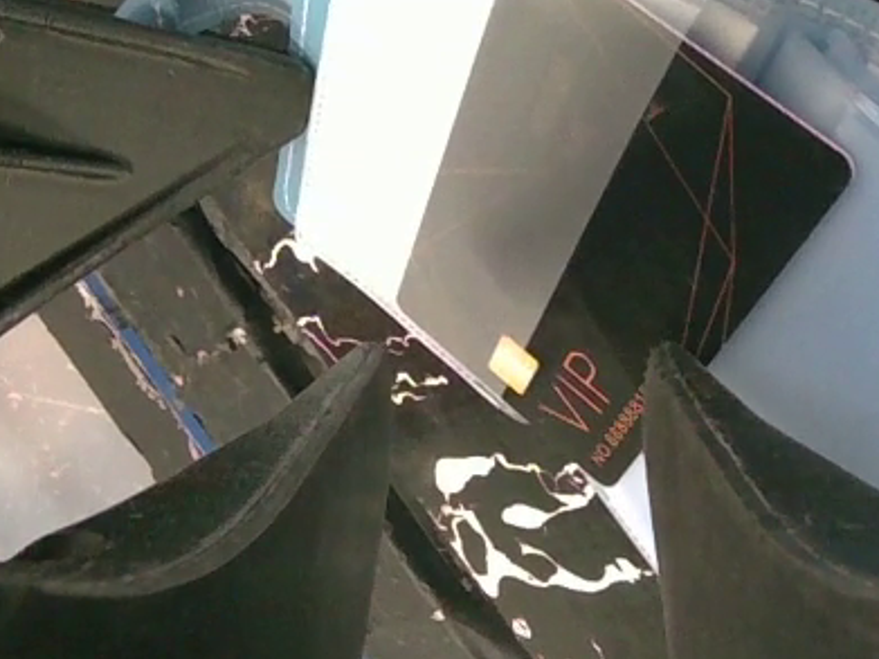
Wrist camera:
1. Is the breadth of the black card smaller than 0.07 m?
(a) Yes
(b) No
(a)
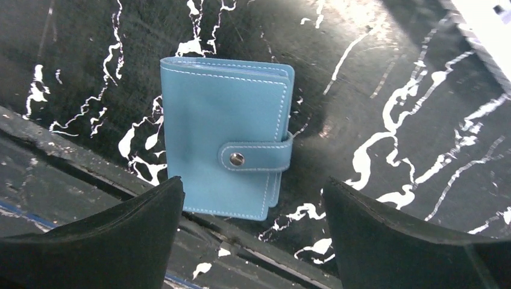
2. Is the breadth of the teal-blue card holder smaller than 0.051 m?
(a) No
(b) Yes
(a)
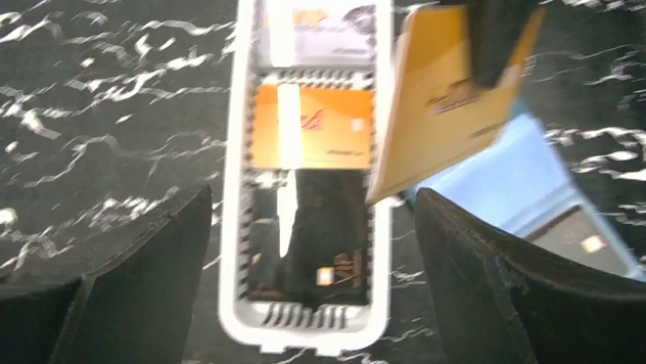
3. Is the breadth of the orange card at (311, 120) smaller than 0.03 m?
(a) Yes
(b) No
(b)
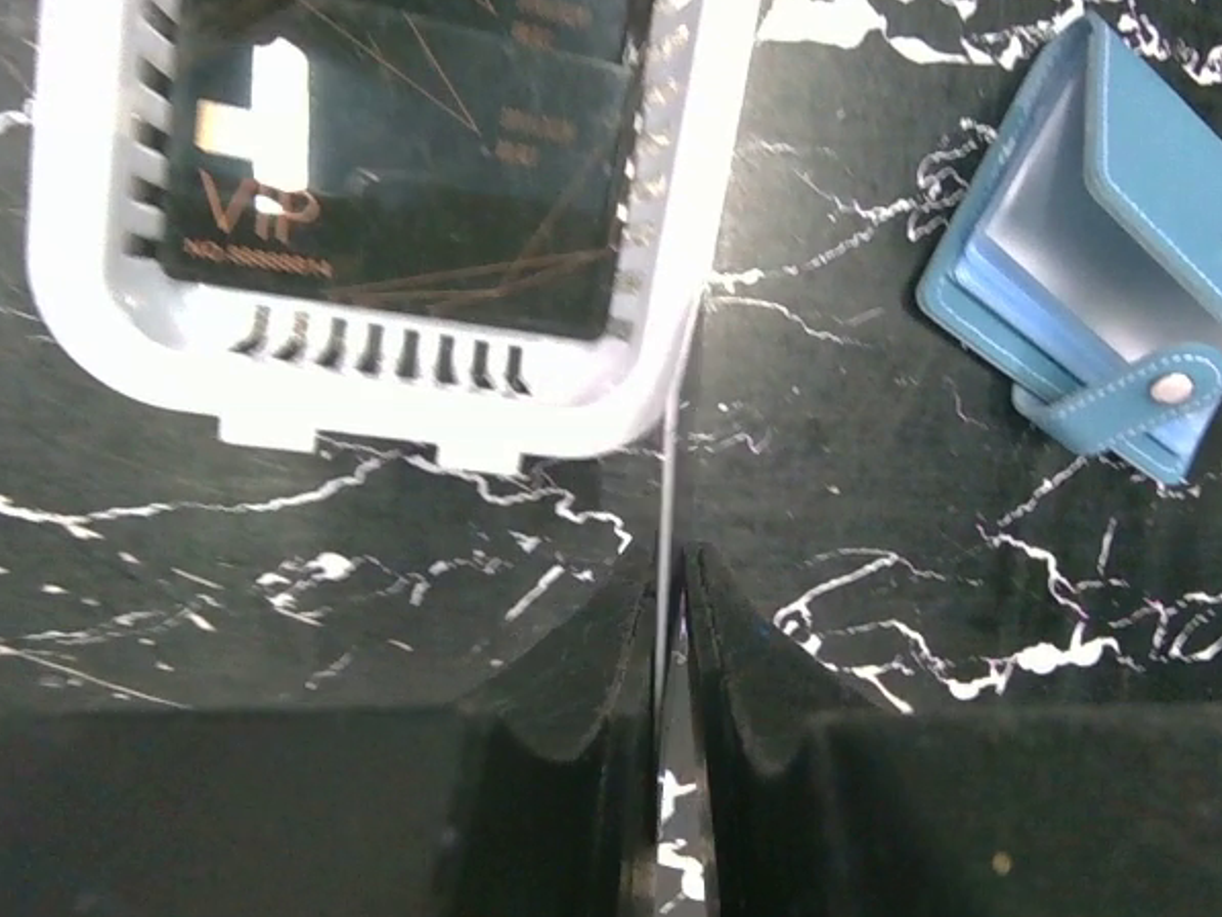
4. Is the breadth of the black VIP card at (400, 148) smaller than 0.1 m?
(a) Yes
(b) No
(a)
